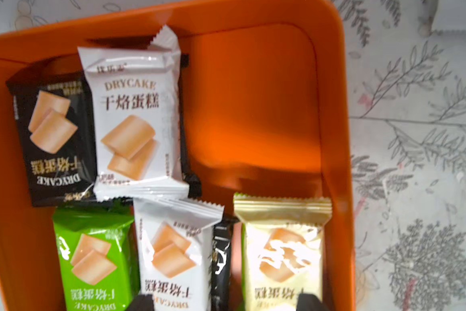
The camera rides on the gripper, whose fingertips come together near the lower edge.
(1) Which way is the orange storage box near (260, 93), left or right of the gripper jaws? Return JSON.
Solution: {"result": "right"}
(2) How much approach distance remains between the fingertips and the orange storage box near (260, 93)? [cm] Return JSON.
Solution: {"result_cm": 10}
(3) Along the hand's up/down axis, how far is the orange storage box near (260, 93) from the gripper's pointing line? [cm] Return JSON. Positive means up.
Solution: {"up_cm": 4}
